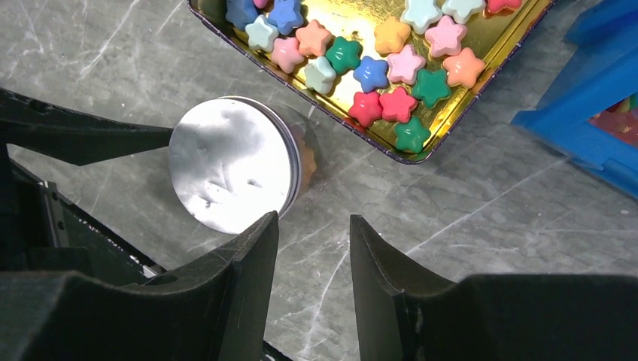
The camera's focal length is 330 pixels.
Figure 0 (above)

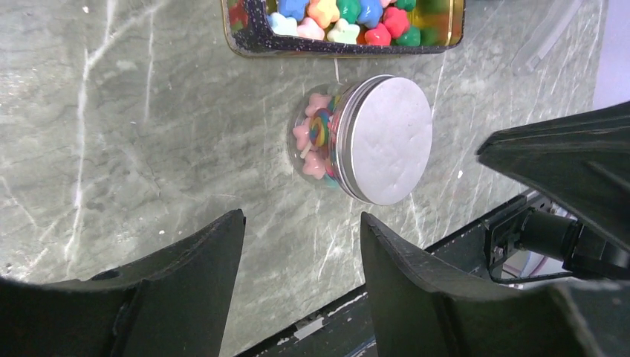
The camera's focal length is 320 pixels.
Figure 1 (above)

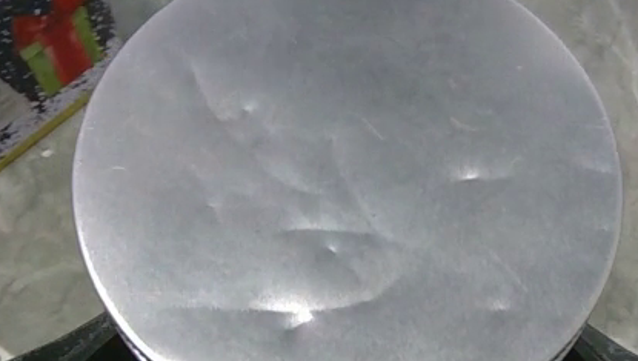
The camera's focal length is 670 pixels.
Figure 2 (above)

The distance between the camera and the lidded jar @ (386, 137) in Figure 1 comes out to 199 mm.
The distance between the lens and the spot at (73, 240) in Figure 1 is 174 mm.
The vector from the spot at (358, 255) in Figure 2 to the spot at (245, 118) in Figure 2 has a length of 28 mm.
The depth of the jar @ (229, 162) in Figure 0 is 190 mm.
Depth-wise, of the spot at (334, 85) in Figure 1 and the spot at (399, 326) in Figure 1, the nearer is the spot at (399, 326) in Figure 1.
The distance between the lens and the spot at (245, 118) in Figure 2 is 102 mm.
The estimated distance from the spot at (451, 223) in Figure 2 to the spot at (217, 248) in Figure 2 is 33 mm.
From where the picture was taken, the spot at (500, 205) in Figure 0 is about 224 mm away.
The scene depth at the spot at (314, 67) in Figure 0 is 214 mm.
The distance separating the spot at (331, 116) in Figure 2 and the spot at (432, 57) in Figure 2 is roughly 19 mm.
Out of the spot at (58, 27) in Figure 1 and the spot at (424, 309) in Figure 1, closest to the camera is the spot at (424, 309) in Figure 1.
